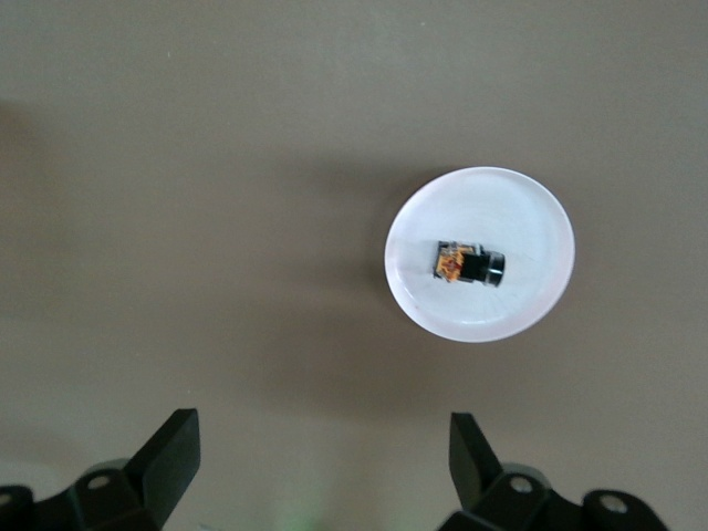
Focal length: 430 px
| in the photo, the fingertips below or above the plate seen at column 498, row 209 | Below. |
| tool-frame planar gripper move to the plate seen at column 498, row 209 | 15.3cm right, 8.6cm up. |
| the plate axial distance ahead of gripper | 26.9cm. |
